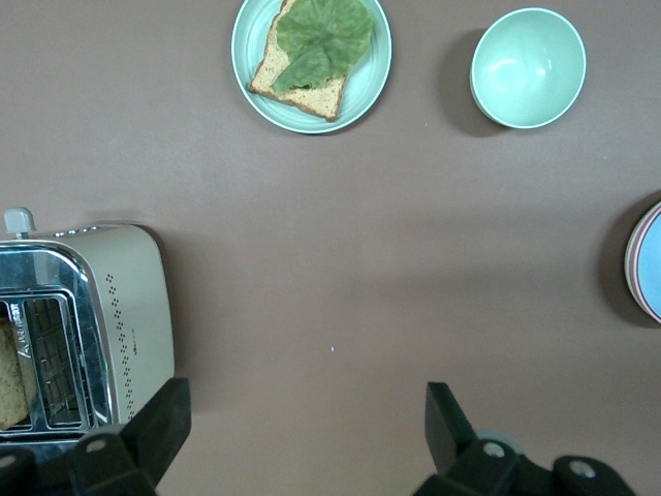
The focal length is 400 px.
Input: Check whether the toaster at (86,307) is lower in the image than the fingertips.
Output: no
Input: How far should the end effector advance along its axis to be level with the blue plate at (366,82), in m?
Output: 0.367 metres
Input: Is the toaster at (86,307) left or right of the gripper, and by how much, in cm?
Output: 23.3 centimetres left
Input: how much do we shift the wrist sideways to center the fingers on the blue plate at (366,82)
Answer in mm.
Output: 51 millimetres right
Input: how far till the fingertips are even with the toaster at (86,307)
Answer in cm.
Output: 22.5 centimetres
